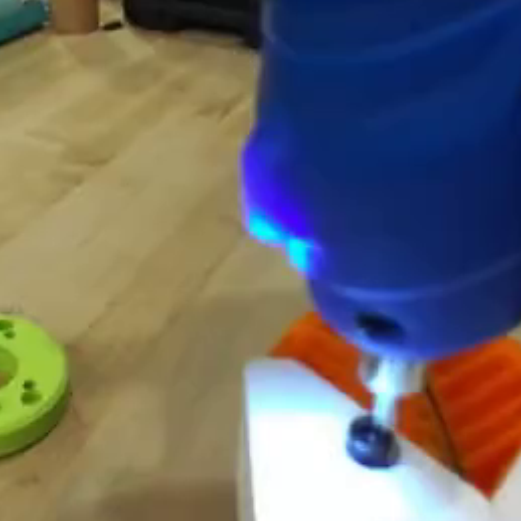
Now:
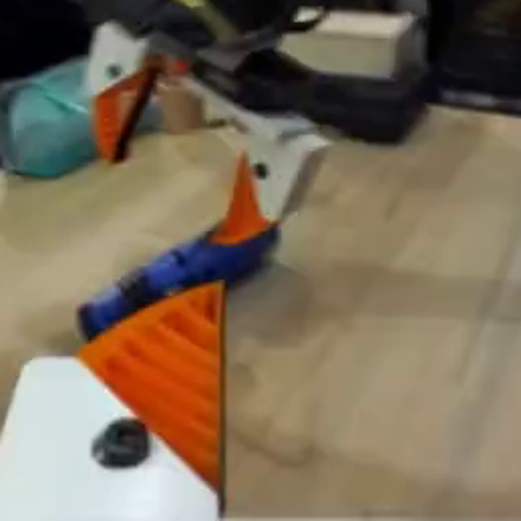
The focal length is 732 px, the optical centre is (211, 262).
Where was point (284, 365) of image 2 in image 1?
[183, 276]
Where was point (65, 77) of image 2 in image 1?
out of view
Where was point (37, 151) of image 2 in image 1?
out of view
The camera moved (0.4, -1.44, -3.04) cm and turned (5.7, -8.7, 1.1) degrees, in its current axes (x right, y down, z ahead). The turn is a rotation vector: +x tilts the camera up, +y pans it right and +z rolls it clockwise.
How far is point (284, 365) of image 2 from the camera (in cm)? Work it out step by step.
Same point in image 1: (183, 276)
Lens distortion: small
Without the rotation = (183, 276) rotated by (-5.7, 8.7, -1.1) degrees = (296, 349)
Parallax in y = 349 − 365 = -16 px
Pixels from centre = 349 − 262 = 87 px
Depth = (focal length × move down − pixels from centre × move ahead) ÷ parallax = (732 × (-1.44) − 87 × (-3.04)) ÷ (-16) = (-1054.08 − (-264.48)) ÷ (-16) = -789.6 ÷ (-16) = 49.4 cm
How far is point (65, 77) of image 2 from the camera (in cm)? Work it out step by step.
Same point in image 1: out of view, so can't triangulate
Depth by eye ≈ 81.5 cm
